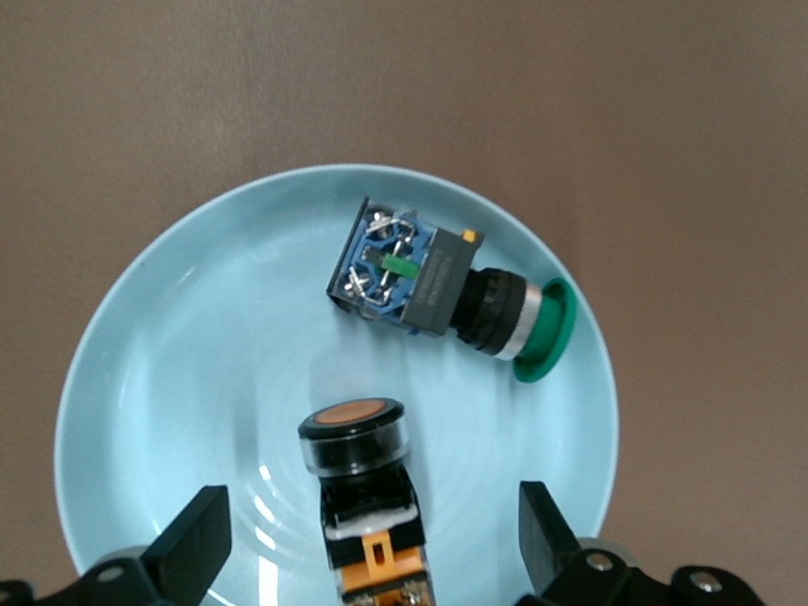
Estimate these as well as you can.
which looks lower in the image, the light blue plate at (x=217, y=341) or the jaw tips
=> The jaw tips are lower in the image.
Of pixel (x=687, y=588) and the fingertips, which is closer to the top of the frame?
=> The fingertips are nearer the top of the frame than pixel (x=687, y=588).
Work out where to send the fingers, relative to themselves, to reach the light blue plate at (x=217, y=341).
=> Head 5.5 centimetres to the left, 5.0 centimetres up and 0.8 centimetres forward.
